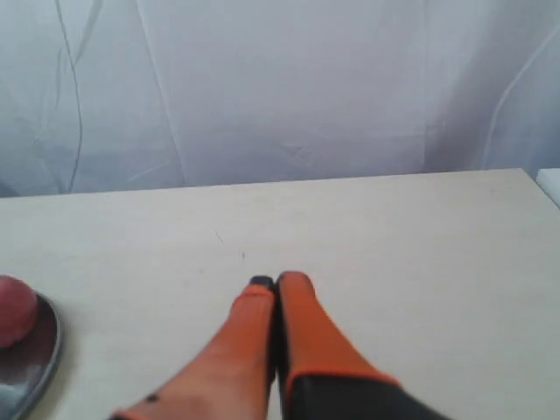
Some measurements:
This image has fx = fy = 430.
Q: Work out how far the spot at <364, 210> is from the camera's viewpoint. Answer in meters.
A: 0.648
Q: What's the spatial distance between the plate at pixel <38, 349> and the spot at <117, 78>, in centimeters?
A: 48.9
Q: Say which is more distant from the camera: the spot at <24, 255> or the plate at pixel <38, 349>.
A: spot at <24, 255>
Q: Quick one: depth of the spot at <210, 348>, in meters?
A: 0.080
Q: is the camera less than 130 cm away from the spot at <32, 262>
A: yes
